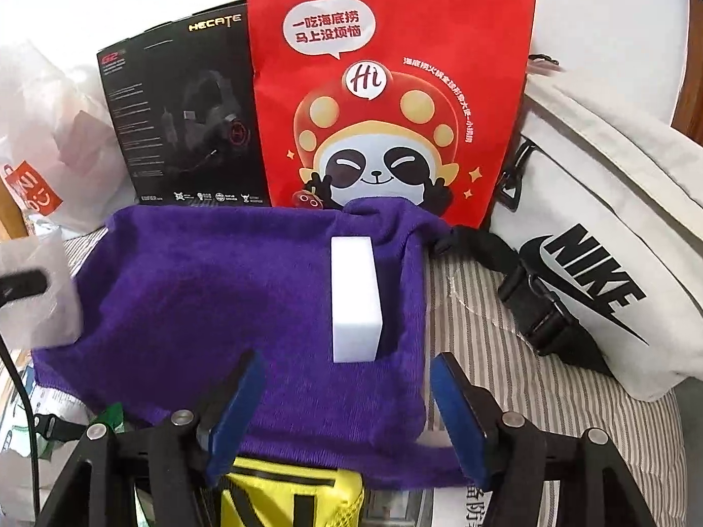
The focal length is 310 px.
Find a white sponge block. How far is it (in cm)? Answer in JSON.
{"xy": [356, 298], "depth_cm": 19.6}
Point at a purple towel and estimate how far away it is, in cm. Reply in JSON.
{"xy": [179, 289], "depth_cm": 26.5}
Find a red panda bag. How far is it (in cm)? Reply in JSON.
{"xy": [390, 61], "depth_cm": 20.3}
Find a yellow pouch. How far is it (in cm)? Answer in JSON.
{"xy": [289, 520], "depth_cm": 12.1}
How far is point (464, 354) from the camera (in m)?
0.229
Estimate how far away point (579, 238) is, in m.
0.197
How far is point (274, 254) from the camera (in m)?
0.293
